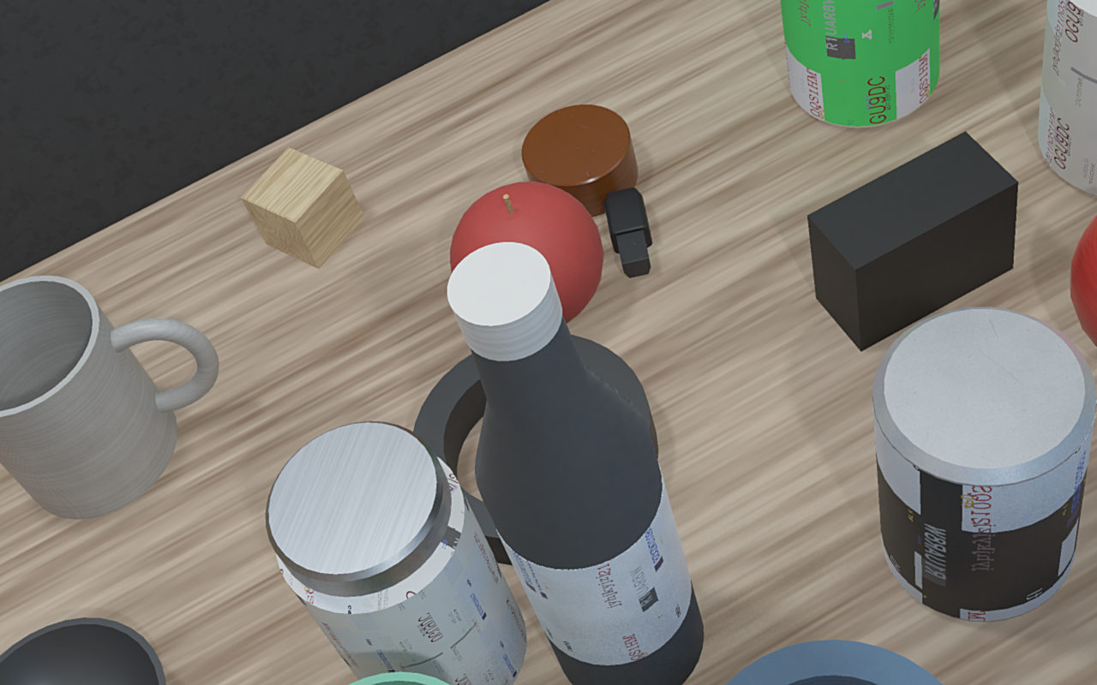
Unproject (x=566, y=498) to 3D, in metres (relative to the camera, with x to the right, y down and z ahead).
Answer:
(0.006, 0.049, 0.477)

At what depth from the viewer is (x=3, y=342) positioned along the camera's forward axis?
0.697m

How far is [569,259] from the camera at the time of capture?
2.196 feet

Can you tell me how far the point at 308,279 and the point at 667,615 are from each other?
298 millimetres

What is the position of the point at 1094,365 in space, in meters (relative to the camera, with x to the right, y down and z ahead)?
(0.231, 0.010, 0.642)

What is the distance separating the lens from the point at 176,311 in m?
0.769

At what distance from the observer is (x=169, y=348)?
0.755 metres

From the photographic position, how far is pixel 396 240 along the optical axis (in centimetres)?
76.7

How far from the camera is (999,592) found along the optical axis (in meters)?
0.561

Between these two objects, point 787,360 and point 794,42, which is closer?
point 787,360

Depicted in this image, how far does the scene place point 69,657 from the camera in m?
0.644

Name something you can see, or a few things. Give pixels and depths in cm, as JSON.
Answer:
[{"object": "bottle", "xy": [573, 484], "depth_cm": 47.4}, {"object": "jar", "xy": [393, 558], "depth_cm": 50.5}]

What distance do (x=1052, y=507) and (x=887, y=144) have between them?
26.5 centimetres

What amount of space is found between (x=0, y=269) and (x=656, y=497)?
2.397ft

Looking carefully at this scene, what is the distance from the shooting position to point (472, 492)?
2.191 feet

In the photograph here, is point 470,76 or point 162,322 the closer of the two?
point 162,322

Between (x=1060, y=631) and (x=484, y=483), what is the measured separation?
0.784 ft

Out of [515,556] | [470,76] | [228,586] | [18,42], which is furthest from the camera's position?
[18,42]
